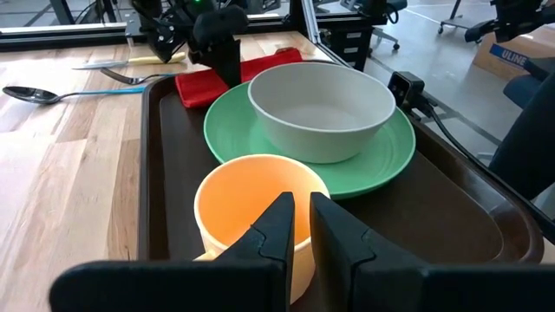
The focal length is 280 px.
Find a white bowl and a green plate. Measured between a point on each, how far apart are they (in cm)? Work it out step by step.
White bowl: pixel (324, 107), depth ≈ 41.5 cm
Green plate: pixel (355, 176), depth ≈ 32.2 cm
Difference across the image ≈ 9.9 cm
Depth difference = 41.5 − 32.2 = 9.3 cm
Total distance = √(difference across the image² + depth difference²) = √(9.9² + 9.3²) = 13.6 cm
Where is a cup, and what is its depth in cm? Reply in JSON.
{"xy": [239, 189], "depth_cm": 21.6}
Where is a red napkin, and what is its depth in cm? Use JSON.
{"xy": [201, 87], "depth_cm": 43.4}
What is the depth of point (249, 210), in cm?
23.1
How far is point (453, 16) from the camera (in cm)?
393.3
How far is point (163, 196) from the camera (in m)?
0.302
